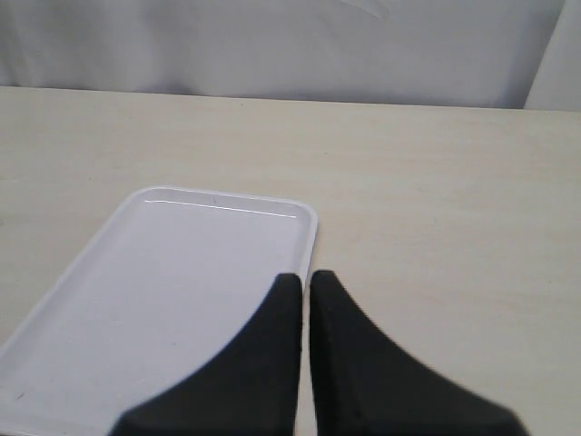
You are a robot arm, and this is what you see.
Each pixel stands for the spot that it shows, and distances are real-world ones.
### How far are pixel <95, 167> and pixel <123, 70> from each other?
About 0.226m.

### Range to pixel <189, 149>?
About 0.548m.

### need distance pixel <436, 74> to pixel <300, 44>
About 0.196m.

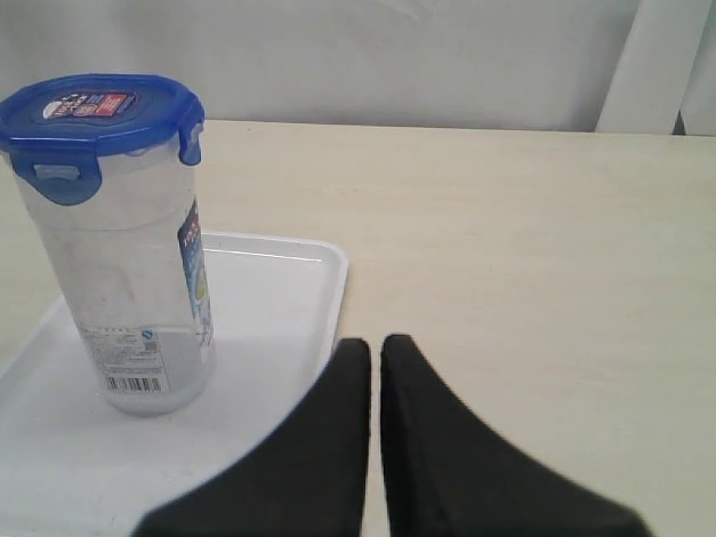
### How far are pixel <154, 80> and pixel <540, 430> from each other?
About 0.290m.

### Range to pixel <540, 430>?
About 0.344m.

### need distance pixel <27, 509> to pixel <41, 424>
About 0.054m.

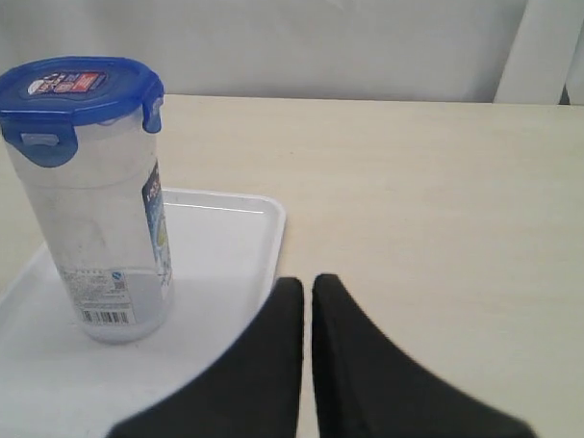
### How far are pixel <231, 200> and pixel <300, 260> from each other?
About 0.100m.

### Range to pixel <308, 115>?
About 0.662m.

### need distance pixel <424, 126> to pixel <495, 142>
About 0.091m.

